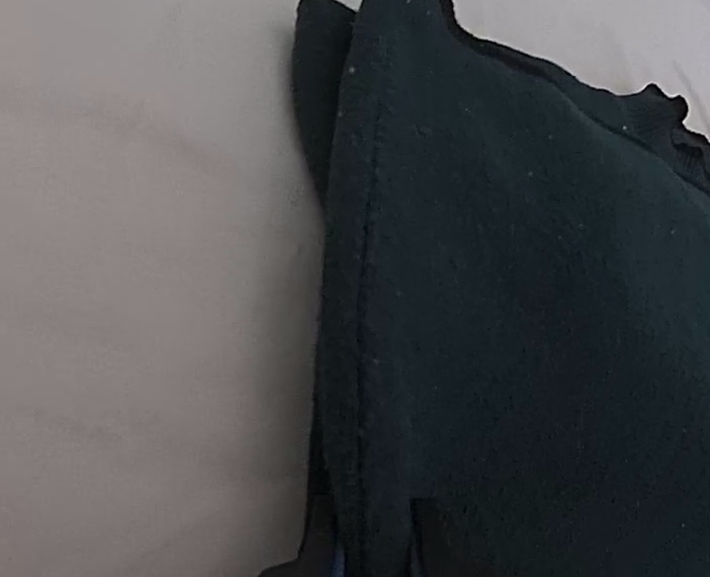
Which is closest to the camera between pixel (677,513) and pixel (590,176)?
pixel (677,513)

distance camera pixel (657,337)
5.6 inches

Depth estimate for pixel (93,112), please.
5.3 inches

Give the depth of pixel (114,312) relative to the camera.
4.3 inches

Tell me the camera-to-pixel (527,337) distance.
5.2 inches

